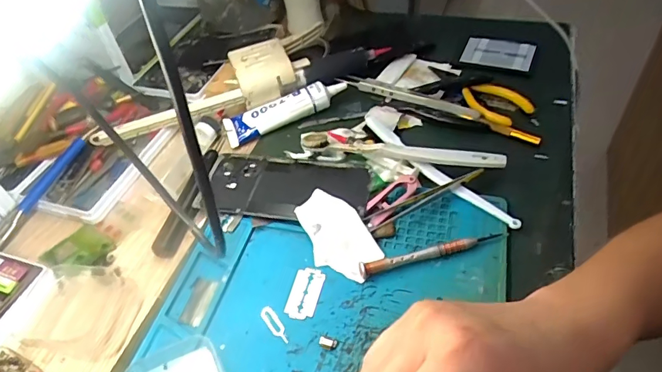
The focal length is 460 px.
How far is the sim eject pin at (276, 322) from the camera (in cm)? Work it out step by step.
Opposite edges: (263, 307), (287, 343)
True size parallel to the image plane ≈ 3.2 cm
Size in the image = √((287 - 263)² + (343 - 307)²) = 43 px
Depth = focal length · true size / size in the image = 460 · 3.2 / 43 = 34.2 cm
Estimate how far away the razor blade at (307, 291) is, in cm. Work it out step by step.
Opposite edges: (313, 268), (296, 319)
True size parallel to the image plane ≈ 4.1 cm
Size in the image = √((313 - 296)² + (319 - 268)²) = 54 px
Depth = focal length · true size / size in the image = 460 · 4.1 / 54 = 34.9 cm
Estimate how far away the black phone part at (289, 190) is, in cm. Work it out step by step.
Opposite edges: (210, 182), (368, 198)
True size parallel to the image plane ≈ 14.5 cm
Size in the image = √((368 - 210)² + (198 - 182)²) = 159 px
Depth = focal length · true size / size in the image = 460 · 14.5 / 159 = 41.9 cm
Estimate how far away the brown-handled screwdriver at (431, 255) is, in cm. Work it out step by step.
Opposite edges: (360, 271), (501, 235)
True size parallel to the image plane ≈ 11.3 cm
Size in the image = √((501 - 360)² + (271 - 235)²) = 146 px
Depth = focal length · true size / size in the image = 460 · 11.3 / 146 = 35.6 cm
